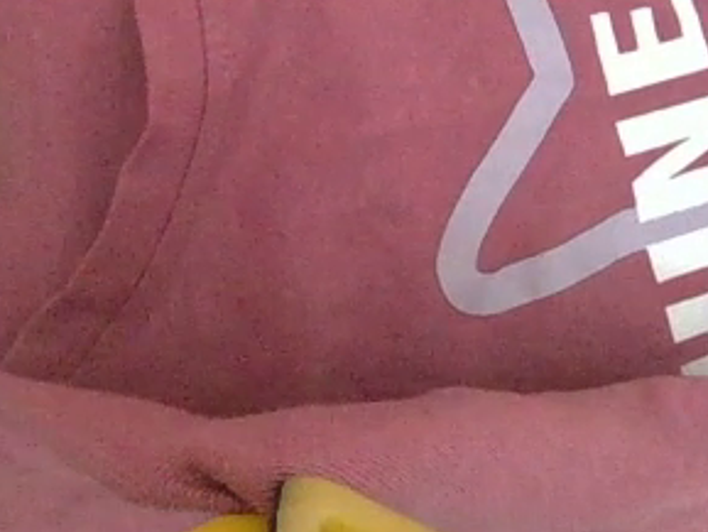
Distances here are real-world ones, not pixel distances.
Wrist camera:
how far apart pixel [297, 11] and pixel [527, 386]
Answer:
11.7 centimetres
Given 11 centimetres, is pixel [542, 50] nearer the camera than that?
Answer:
no
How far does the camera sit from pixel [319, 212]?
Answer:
24.8 centimetres
